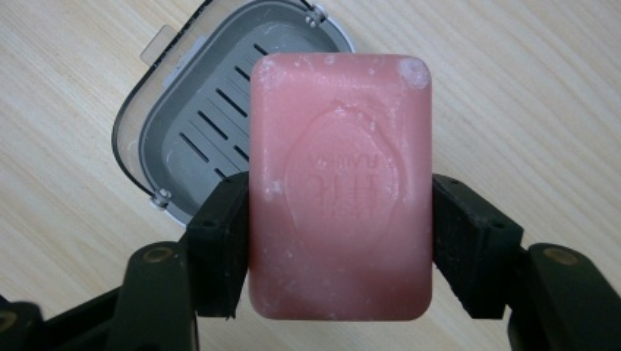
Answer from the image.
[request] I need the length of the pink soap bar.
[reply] 2.8 in
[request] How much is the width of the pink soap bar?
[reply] 2.0 in
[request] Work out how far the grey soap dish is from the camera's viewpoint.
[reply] 7.2 in
